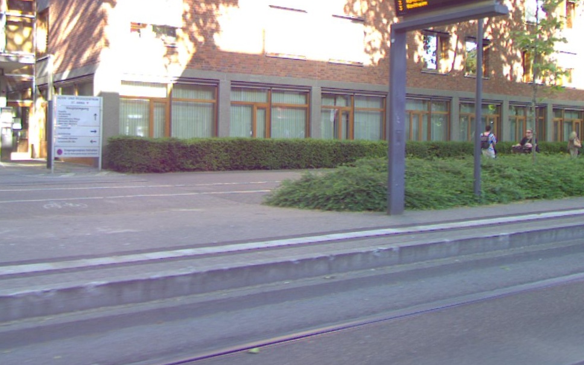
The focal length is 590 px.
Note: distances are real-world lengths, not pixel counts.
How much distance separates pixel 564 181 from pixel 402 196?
5.02 m

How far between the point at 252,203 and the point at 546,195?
232 inches

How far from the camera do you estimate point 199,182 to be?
1523 cm

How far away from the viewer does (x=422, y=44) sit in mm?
29772

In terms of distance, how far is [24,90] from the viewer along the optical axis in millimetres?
26262

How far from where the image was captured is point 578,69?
1490 inches

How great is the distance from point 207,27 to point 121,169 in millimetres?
6592

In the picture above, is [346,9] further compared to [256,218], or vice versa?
[346,9]

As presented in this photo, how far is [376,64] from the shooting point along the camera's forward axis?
26845 millimetres

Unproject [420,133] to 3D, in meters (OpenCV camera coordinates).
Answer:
(5.96, -2.29, 29.71)

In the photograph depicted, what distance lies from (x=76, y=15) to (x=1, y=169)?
22.1 feet

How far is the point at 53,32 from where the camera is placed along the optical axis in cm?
2200

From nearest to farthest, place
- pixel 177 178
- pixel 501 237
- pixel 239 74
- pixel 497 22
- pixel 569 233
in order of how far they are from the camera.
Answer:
1. pixel 501 237
2. pixel 569 233
3. pixel 177 178
4. pixel 239 74
5. pixel 497 22

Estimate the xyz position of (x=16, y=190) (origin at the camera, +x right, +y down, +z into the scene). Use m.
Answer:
(-5.87, 0.21, 12.01)

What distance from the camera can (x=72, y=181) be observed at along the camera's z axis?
14.3 metres

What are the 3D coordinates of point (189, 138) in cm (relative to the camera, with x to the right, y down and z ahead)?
(-329, -135, 1877)

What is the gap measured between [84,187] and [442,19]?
8.46 m

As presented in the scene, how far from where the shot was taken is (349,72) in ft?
84.7

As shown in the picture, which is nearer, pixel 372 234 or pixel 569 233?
pixel 372 234

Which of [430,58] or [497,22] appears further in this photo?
[497,22]

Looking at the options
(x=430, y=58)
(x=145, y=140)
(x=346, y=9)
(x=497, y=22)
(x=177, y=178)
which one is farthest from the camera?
(x=497, y=22)

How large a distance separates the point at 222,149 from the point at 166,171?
2.58 meters

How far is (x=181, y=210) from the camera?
31.6ft
